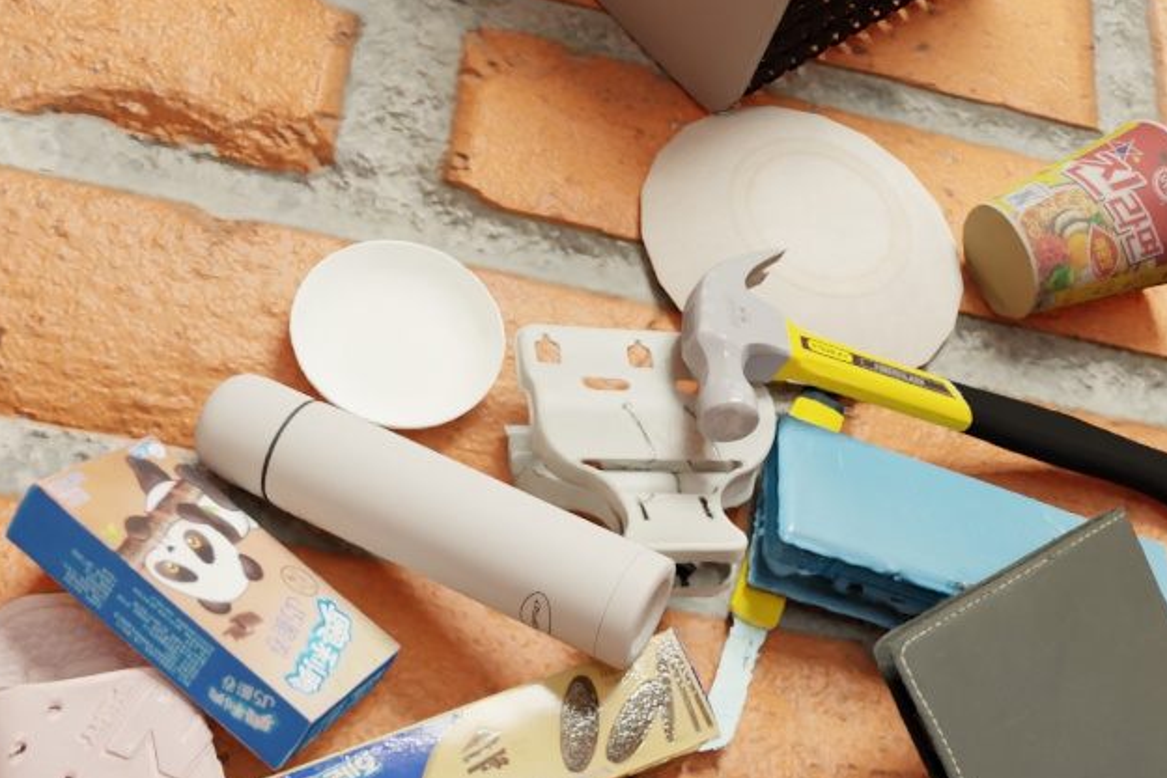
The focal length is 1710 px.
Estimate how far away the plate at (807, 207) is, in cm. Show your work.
Edges: (640, 193), (963, 273)
Physical size parallel to the image plane ≈ 18.2 cm
Size in pixels = √((963 - 640)² + (273 - 193)²) = 333 px
Distance = focal length · physical size / size in pixels = 1710 · 18.2 / 333 = 93.5 cm
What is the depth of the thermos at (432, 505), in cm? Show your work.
Edges: (202, 403), (661, 620)
Physical size parallel to the image plane ≈ 22.5 cm
Size in pixels = √((661 - 202)² + (620 - 403)²) = 508 px
Distance = focal length · physical size / size in pixels = 1710 · 22.5 / 508 = 75.7 cm
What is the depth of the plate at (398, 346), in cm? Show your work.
Edges: (289, 334), (506, 335)
Physical size parallel to the image plane ≈ 10.6 cm
Size in pixels = √((506 - 289)² + (335 - 334)²) = 217 px
Distance = focal length · physical size / size in pixels = 1710 · 10.6 / 217 = 83.5 cm
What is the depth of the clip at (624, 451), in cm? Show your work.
Edges: (674, 330), (676, 608)
Physical size parallel to the image plane ≈ 13.5 cm
Size in pixels = √((676 - 674)² + (608 - 330)²) = 278 px
Distance = focal length · physical size / size in pixels = 1710 · 13.5 / 278 = 83.0 cm
